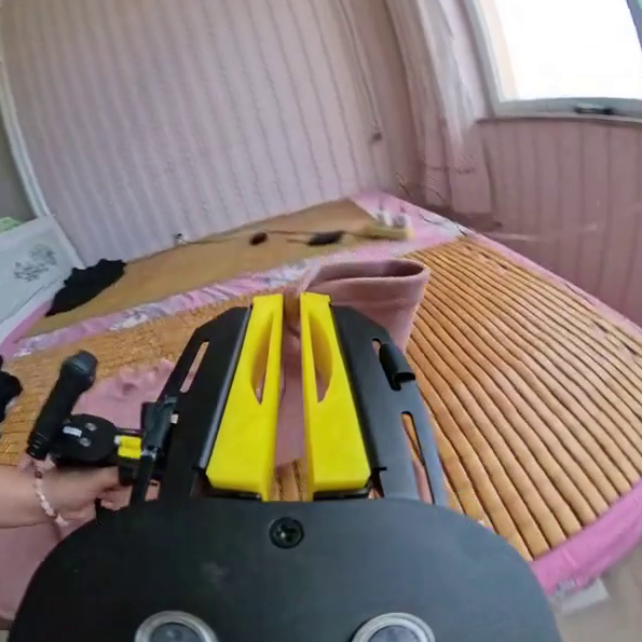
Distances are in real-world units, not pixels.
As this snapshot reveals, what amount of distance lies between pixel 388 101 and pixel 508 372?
1931mm

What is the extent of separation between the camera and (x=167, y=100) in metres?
1.373

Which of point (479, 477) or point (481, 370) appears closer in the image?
point (479, 477)

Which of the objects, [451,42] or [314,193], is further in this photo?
[314,193]

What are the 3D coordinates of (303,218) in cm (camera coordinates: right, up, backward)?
(-9.3, 57.9, -165.1)

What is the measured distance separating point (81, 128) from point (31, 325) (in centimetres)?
127.7

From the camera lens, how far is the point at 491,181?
1.461m

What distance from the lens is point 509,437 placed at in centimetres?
38.3

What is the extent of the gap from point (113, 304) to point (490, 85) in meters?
2.370

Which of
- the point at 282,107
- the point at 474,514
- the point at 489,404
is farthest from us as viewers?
the point at 282,107

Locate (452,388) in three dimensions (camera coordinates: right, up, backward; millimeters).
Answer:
(225, -117, -489)

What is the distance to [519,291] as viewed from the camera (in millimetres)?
678

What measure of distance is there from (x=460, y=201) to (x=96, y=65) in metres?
2.446

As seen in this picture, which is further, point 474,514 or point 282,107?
point 282,107

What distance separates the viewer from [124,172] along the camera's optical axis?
4.999 feet

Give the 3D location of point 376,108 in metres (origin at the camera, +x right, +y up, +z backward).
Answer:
(0.394, 1.372, -1.672)

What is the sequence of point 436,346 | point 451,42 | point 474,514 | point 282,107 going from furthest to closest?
point 282,107 > point 451,42 > point 436,346 > point 474,514

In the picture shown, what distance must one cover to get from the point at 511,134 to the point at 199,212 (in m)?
1.888

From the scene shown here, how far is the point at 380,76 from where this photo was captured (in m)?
1.571

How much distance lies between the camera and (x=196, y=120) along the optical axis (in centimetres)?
148.3

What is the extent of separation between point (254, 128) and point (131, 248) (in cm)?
115.7

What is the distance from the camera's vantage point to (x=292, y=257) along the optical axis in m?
1.169

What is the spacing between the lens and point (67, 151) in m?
1.333
